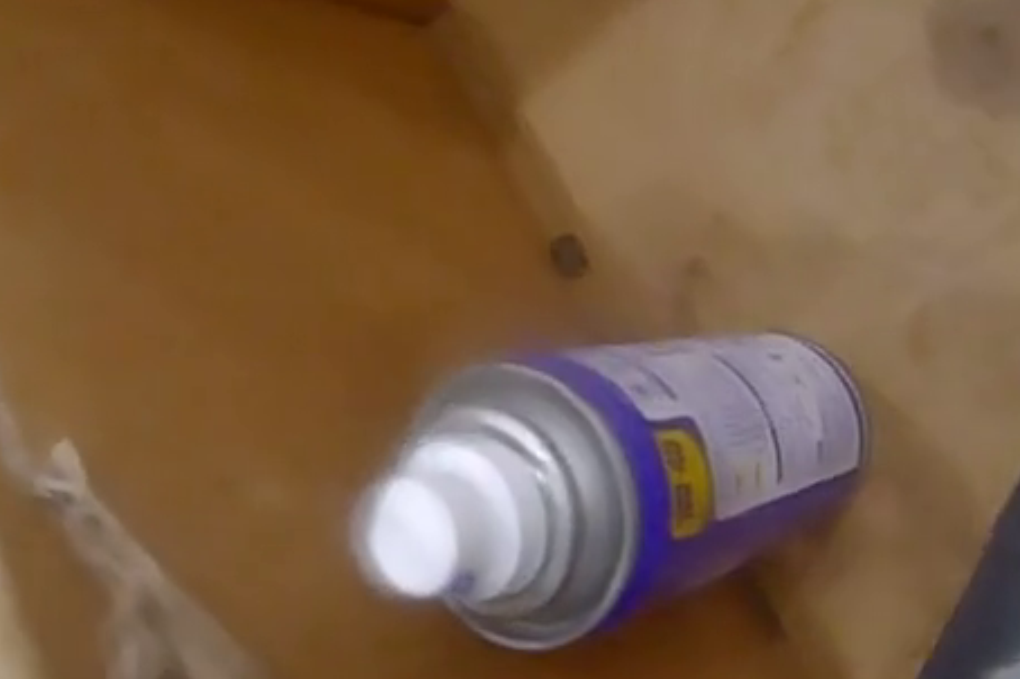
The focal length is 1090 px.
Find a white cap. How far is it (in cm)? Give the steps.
Location: (459, 524)
Edges: (357, 509), (552, 524)
Apparent size = sqrt((552 - 357)^2 + (524 - 509)^2) = 196 px
Real size: about 2.8 cm
Depth = focal length * real size / apparent size = 1090 * 2.8 / 196 = 15.6 cm
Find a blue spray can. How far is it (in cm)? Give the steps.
Location: (560, 491)
Edges: (567, 351), (650, 600)
Apparent size = sqrt((650 - 567)^2 + (600 - 351)^2) = 262 px
Real size: about 3.8 cm
Depth = focal length * real size / apparent size = 1090 * 3.8 / 262 = 15.8 cm
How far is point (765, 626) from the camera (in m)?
0.229
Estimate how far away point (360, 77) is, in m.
0.246
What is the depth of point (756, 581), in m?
0.235
